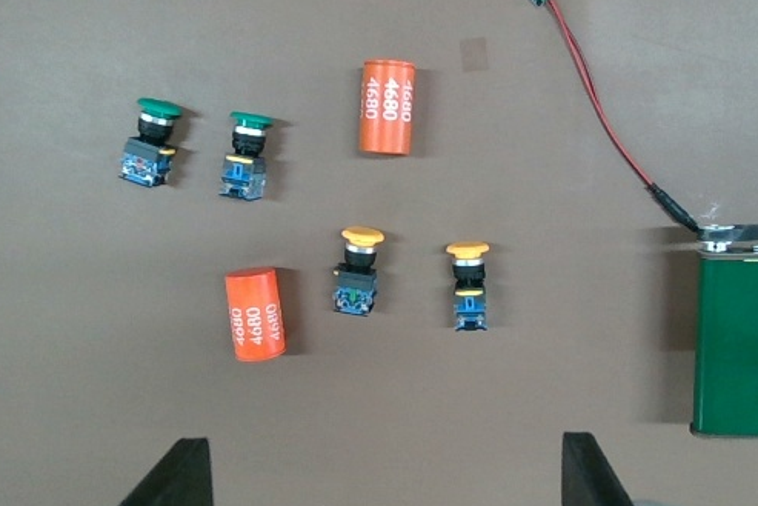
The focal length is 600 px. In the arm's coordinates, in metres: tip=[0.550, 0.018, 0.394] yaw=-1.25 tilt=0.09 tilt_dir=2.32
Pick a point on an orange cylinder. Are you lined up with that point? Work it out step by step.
Orange cylinder: pixel (386, 82)
Going straight down, the gripper lands at: (453, 234)
Offset right in the picture ≈ -0.053 m
Offset up in the picture ≈ 0.138 m
Picture right, in the arm's axes = (cos(yaw), sin(yaw)) = (cos(-1.25), sin(-1.25)) = (0.315, -0.949)
Picture up, in the arm's axes = (-sin(yaw), cos(yaw)) = (0.949, 0.315)
Move = offset right * picture right + offset up * picture up = -0.053 * (0.315, -0.949) + 0.138 * (0.949, 0.315) = (0.114, 0.094) m
Target = tip + move = (0.550, 0.018) + (0.114, 0.094) = (0.664, 0.112) m
Distance to move = sqrt(0.114^2 + 0.094^2) = 0.148 m
Lined up (within 0.02 m)? 0.148 >= 0.02, so no
